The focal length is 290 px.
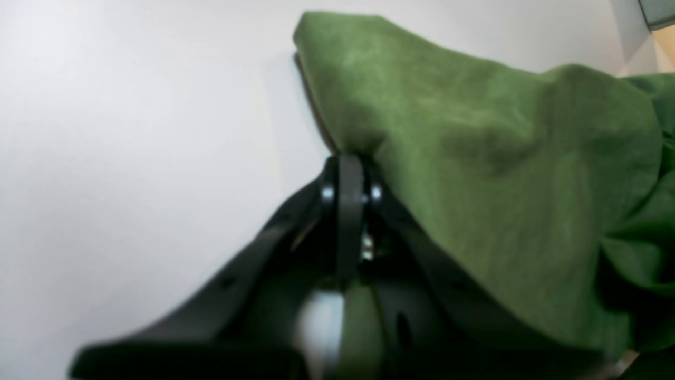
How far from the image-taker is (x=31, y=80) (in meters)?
0.08

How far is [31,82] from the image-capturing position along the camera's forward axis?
82 millimetres

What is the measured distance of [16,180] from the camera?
0.08 meters

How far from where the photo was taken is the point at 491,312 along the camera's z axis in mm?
57

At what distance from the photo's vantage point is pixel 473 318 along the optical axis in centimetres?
5.5

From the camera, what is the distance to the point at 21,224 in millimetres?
78

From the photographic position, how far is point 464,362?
0.132ft

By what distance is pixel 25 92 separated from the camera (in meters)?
0.08
